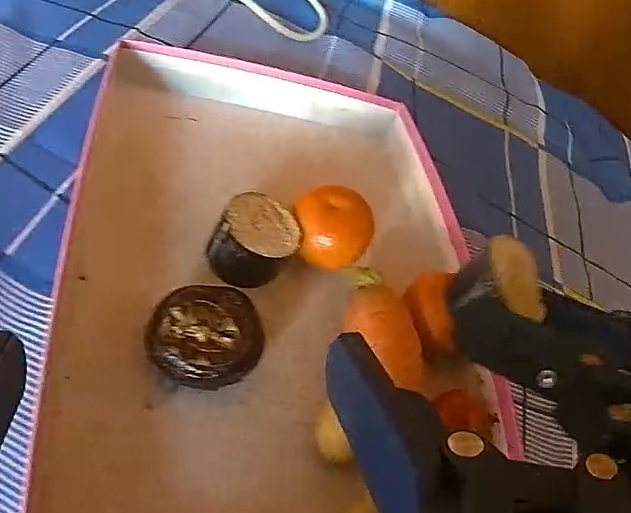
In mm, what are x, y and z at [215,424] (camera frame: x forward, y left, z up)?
(185, 35, -64)

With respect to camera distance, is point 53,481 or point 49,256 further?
point 49,256

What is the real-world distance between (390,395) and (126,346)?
124 millimetres

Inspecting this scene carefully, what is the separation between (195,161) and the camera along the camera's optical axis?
0.261 meters

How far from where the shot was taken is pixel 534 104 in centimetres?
45.8

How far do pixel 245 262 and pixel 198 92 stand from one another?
0.134 metres

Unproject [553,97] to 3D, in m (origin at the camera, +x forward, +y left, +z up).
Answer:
(0.507, -0.274, 0.162)

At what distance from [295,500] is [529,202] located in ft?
0.981

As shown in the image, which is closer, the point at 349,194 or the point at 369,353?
the point at 369,353

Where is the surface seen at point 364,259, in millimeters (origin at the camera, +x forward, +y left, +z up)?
(268, -26, -2)

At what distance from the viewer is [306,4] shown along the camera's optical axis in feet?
1.397

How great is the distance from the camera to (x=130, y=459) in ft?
0.537

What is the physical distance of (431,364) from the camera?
240 mm

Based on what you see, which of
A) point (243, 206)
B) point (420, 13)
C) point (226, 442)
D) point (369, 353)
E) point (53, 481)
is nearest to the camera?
point (369, 353)

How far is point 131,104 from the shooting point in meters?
0.265

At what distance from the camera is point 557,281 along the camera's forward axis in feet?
1.116

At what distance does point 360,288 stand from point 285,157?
0.101 meters

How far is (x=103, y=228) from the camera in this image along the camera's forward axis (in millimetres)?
212

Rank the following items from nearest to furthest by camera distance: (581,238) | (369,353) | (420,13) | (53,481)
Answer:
1. (369,353)
2. (53,481)
3. (581,238)
4. (420,13)

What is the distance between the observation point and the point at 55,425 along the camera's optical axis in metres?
0.156

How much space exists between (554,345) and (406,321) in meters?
0.086

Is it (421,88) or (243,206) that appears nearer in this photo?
(243,206)

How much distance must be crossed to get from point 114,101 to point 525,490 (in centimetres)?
25.9
